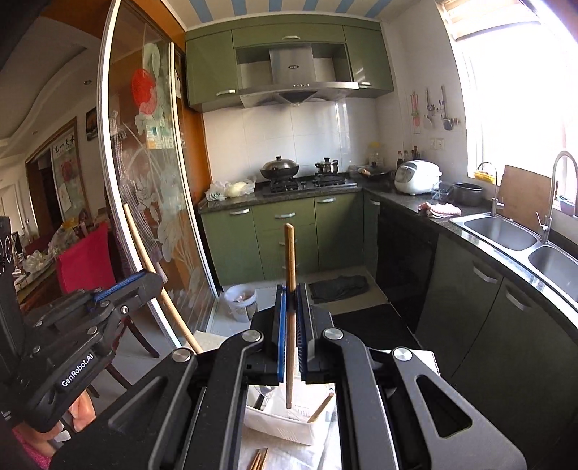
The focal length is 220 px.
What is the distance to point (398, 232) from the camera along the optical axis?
1.186 m

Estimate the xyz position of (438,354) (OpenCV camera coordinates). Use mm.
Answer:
(764, 583, 816)

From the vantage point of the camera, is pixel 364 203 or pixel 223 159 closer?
pixel 364 203

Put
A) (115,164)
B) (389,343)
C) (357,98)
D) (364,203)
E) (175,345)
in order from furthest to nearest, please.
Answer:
(357,98) → (364,203) → (389,343) → (175,345) → (115,164)

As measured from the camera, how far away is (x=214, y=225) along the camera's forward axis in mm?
1642

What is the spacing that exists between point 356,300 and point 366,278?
0.912ft

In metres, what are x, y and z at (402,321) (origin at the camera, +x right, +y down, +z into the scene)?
(0.767, 0.553, 1.264)

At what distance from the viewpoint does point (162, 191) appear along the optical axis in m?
1.087

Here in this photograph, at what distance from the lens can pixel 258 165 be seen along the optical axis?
2013 millimetres

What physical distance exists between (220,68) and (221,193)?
1.071m

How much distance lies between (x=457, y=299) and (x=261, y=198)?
1.409 metres

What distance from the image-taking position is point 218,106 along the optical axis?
5.454 feet

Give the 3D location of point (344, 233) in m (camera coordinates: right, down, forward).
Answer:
(0.465, -0.045, 1.759)

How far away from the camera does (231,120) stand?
6.023 ft

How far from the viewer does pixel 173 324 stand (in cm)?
97.3

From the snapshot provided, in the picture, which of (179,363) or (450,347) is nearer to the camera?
(179,363)

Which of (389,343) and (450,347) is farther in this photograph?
(389,343)

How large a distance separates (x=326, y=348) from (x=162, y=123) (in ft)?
4.780

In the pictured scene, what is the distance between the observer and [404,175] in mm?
1258

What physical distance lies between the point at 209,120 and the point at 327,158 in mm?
1165

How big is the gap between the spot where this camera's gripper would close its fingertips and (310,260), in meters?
1.726

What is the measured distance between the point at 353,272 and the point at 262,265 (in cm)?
80.1

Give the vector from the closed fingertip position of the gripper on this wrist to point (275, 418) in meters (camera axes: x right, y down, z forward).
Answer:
(-0.015, 0.171, 0.065)

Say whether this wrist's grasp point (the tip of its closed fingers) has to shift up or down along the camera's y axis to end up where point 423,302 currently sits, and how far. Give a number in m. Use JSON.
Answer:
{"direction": "down", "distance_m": 0.303}

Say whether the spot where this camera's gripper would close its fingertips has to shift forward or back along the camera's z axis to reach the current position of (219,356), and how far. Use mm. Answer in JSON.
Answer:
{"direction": "back", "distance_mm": 61}

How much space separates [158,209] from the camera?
3.383 feet

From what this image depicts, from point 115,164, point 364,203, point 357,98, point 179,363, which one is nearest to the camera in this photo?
point 179,363
